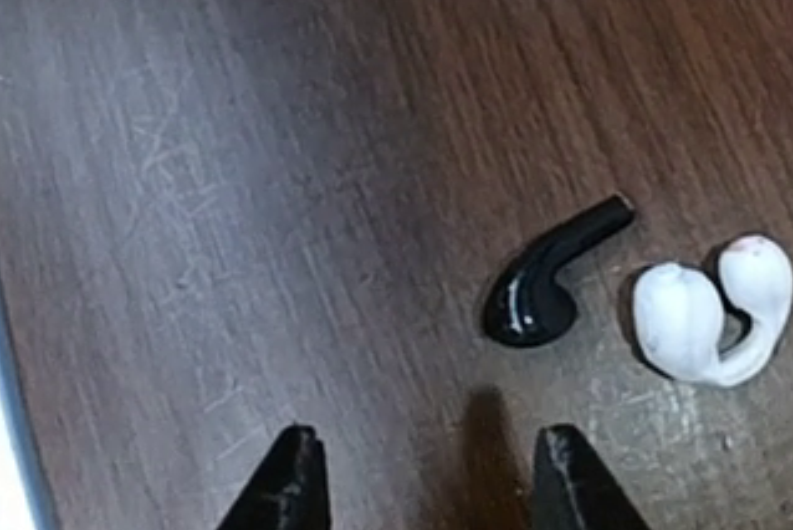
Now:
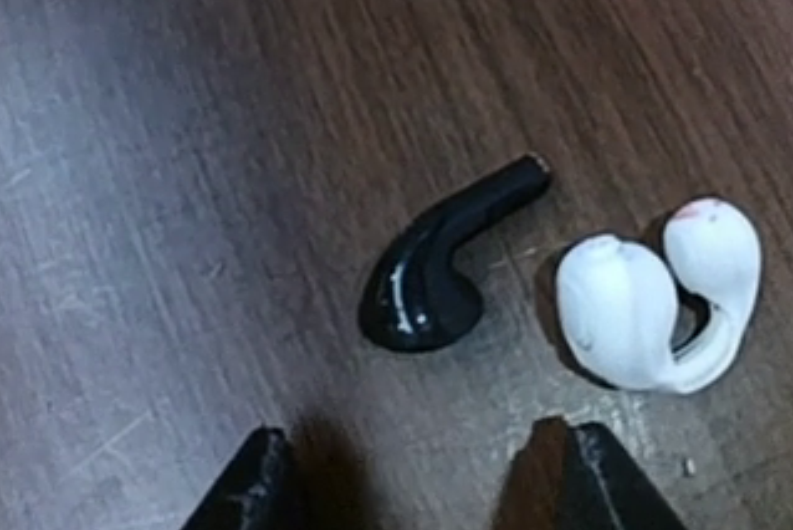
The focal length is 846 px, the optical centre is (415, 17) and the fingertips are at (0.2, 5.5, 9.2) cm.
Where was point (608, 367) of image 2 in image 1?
[668, 363]
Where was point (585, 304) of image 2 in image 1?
[652, 316]
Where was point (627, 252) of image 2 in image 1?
[687, 277]
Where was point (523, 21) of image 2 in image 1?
[618, 81]
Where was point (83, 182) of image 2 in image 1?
[263, 207]
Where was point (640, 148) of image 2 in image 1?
[707, 189]
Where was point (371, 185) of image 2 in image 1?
[494, 214]
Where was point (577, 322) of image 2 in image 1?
[646, 329]
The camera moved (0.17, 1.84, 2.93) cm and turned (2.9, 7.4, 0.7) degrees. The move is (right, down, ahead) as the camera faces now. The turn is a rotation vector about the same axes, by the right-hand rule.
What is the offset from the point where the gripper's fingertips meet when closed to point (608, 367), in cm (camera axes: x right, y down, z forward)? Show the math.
Match in image 1: (668, 363)
Lens distortion: too large to triangulate
Depth by eye ~ 9.7 cm
Right of the camera ~ 2.4 cm
Down from the camera ~ 4.4 cm
Offset = (right, down, depth) - fingertips = (2.4, 4.4, 9.7) - (0.2, 5.5, 9.2) = (2.2, -1.1, 0.5) cm
Is that point where the fingertips would close? maybe
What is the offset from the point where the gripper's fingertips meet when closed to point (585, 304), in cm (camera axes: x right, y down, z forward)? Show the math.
Match in image 1: (652, 316)
Lens distortion: too large to triangulate
Depth by eye ~ 9.8 cm
Right of the camera ~ 2.1 cm
Down from the camera ~ 3.5 cm
Offset = (right, down, depth) - fingertips = (2.1, 3.5, 9.8) - (0.2, 5.5, 9.2) = (1.9, -2.0, 0.6) cm
Is that point where the fingertips would close? maybe
